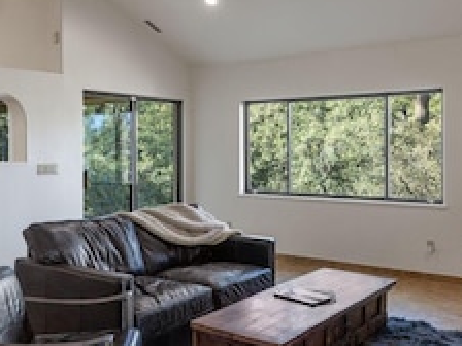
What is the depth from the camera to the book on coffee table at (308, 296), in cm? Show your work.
Edges: (274, 292), (334, 300)
Actual size parallel to the image plane ~ 39.2 cm
Size in the image = sqrt((334 - 274)**2 + (300 - 292)**2) = 61 px
Focal length ~ 550 px
Depth = focal length * actual size / size in the image = 550 * 39.2 / 61 = 353.4 cm
